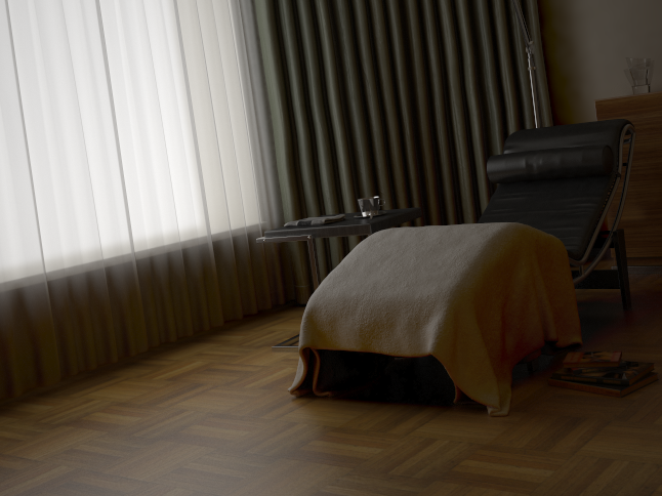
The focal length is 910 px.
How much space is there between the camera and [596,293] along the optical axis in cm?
418

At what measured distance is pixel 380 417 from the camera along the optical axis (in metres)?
2.84

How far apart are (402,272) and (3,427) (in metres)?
1.56

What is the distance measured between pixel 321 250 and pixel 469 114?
43.5 inches

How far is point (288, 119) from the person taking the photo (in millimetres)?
4752

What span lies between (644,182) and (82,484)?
302 cm

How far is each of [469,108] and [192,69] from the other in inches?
59.6

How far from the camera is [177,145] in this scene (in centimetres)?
431

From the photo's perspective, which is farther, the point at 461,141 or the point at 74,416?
the point at 461,141

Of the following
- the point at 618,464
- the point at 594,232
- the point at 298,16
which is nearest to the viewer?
the point at 618,464

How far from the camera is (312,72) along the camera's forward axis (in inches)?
185

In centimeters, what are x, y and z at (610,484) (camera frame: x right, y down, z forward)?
(65, 55, 211)

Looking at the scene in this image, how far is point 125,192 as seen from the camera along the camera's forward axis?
4068 mm

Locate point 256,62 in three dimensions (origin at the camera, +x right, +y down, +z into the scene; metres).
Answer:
(-0.39, -0.98, 4.75)

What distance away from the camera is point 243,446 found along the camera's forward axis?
9.08 feet

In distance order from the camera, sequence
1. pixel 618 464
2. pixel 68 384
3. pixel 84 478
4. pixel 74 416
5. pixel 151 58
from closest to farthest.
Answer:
pixel 618 464, pixel 84 478, pixel 74 416, pixel 68 384, pixel 151 58

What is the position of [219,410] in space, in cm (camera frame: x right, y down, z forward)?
(-38, 56, 318)

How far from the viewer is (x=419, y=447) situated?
2536mm

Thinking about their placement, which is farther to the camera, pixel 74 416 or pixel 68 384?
pixel 68 384

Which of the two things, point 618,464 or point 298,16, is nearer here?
point 618,464

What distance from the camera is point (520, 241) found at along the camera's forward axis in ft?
9.99

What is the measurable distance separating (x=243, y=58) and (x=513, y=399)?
2577 mm

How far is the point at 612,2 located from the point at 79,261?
3.05m
